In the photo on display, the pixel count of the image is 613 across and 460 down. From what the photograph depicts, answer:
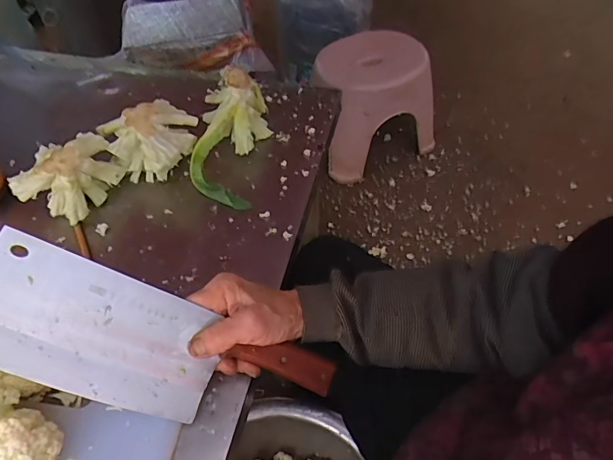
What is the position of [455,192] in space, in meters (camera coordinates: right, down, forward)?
(0.428, -0.108, 1.256)

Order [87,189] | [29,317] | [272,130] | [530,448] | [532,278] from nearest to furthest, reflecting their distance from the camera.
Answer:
[530,448] < [29,317] < [532,278] < [87,189] < [272,130]

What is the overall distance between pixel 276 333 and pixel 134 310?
0.12m

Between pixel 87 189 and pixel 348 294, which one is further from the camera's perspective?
pixel 87 189

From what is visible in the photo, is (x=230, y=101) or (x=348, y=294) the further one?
(x=230, y=101)

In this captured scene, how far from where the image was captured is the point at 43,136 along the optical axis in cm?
78.4

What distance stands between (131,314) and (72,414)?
0.362 feet

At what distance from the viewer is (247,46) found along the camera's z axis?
1239mm

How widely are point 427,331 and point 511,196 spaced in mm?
967

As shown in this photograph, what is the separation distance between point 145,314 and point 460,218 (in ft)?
3.32

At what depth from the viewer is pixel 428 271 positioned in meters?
0.41

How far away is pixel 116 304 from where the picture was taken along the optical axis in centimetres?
34.2

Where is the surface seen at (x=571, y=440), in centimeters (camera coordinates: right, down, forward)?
(15.0, 11.9, 24.7)

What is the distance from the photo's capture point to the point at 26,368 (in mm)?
315

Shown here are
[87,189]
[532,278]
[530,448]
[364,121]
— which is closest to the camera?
[530,448]

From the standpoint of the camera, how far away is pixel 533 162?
128.4cm

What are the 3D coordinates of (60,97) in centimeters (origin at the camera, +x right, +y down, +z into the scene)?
(-45.7, -24.6, 81.1)

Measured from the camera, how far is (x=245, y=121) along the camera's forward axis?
1.873 feet

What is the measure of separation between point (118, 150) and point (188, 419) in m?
0.32

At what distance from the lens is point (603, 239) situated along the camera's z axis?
0.33 m

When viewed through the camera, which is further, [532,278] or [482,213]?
[482,213]

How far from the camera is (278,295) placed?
0.38m

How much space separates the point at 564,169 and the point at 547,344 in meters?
1.13
